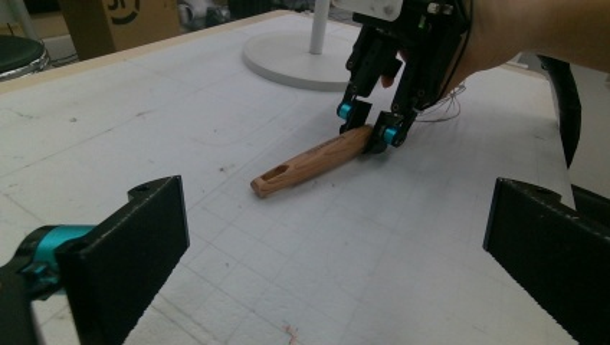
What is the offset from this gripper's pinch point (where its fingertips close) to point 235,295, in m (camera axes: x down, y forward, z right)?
(0.060, 0.058, -0.048)

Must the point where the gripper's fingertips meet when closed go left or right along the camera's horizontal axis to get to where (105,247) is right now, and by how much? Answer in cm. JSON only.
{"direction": "left", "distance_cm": 4.9}

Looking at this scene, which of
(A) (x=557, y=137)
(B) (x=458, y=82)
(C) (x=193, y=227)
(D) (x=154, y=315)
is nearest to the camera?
(D) (x=154, y=315)

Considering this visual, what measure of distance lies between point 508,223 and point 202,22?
228.8cm

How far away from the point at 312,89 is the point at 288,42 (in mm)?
147

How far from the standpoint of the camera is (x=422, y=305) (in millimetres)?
180

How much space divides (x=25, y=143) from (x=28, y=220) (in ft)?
0.316

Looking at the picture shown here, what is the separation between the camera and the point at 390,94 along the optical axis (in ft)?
1.352

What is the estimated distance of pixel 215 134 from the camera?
0.293 meters

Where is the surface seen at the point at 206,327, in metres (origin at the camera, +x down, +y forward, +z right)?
(0.078, 0.157, -0.050)

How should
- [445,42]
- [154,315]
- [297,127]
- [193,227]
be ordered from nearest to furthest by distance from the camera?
[154,315]
[193,227]
[445,42]
[297,127]

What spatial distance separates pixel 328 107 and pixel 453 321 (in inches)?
10.01

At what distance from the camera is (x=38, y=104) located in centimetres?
29.9

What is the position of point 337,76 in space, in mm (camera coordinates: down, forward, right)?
(-123, 401, 41)

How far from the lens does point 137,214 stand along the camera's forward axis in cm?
7.3

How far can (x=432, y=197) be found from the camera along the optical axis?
25.7 cm

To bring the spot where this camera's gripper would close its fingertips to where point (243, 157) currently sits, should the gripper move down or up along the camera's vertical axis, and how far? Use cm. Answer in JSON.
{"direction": "up", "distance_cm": 2.1}

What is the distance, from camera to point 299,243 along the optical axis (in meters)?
0.205

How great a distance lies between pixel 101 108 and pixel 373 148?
26.7 cm

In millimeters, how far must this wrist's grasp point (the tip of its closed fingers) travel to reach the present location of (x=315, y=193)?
132

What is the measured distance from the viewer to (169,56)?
42.6cm

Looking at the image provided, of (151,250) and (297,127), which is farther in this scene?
(297,127)

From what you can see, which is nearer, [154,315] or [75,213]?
[154,315]

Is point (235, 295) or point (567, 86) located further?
point (567, 86)

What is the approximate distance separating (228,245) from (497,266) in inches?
7.03

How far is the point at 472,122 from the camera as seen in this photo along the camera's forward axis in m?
0.375

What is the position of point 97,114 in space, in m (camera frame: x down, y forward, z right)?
(-0.056, 0.296, -0.199)
